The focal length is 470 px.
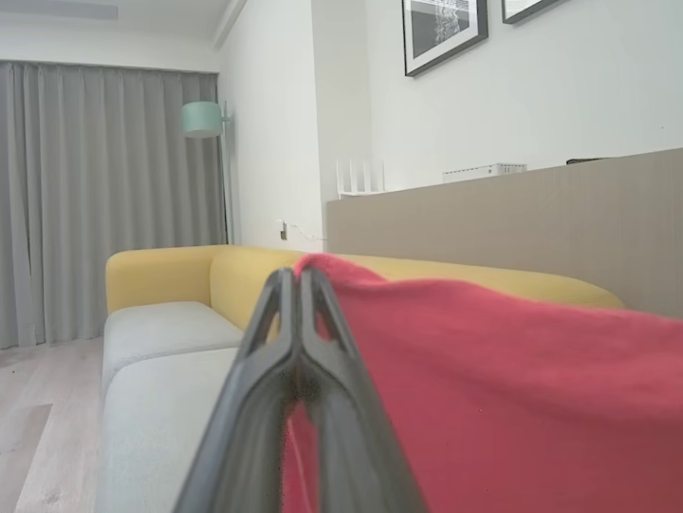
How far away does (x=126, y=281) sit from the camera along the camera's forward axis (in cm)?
273.4

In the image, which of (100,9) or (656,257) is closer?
(656,257)

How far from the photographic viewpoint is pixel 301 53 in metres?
2.171

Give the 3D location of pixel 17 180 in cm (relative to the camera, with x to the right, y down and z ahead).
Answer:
(-238.4, -56.3, 315.2)

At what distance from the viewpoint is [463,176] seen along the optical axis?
1567 millimetres

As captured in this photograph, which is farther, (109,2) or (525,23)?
(109,2)

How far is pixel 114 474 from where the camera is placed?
838mm

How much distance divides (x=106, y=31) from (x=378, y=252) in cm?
312.0

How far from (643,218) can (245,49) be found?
9.052ft

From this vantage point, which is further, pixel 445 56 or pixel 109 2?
pixel 109 2

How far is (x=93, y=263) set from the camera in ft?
11.179

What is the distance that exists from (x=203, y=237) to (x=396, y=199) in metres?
2.587

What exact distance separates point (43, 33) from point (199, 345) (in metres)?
3.004

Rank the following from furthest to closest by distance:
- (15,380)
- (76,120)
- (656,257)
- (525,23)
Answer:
(76,120)
(15,380)
(525,23)
(656,257)

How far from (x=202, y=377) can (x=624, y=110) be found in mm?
1279

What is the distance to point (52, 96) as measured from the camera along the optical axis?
325.9 cm

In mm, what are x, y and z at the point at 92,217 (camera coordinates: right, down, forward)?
(-1923, -304, 3398)

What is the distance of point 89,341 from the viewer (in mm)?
3318

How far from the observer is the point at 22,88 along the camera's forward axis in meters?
3.163

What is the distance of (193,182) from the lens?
12.270 feet

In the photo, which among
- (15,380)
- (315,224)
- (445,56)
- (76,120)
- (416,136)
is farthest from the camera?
(76,120)

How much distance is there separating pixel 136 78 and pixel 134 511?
362.9 cm

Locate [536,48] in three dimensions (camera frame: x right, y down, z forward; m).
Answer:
(0.552, -0.591, 1.346)
